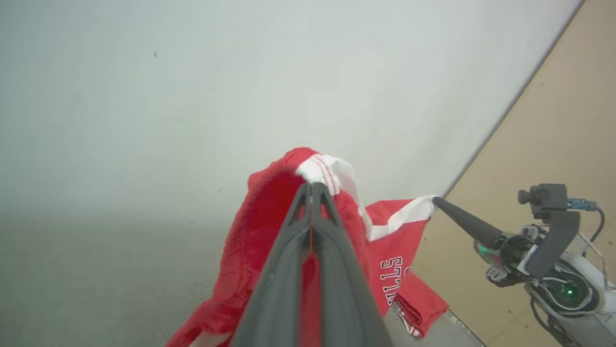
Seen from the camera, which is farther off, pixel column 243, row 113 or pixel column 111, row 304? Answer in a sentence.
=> Of the two, pixel column 243, row 113 and pixel column 111, row 304, the farther is pixel column 243, row 113.
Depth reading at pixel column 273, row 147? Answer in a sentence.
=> Measured from the camera, pixel column 273, row 147 is 57.5 centimeters away.
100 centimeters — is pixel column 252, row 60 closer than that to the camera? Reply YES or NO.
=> YES
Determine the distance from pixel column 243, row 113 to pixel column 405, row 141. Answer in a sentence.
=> The actual distance between pixel column 243, row 113 and pixel column 405, row 141 is close to 53.8 centimeters.
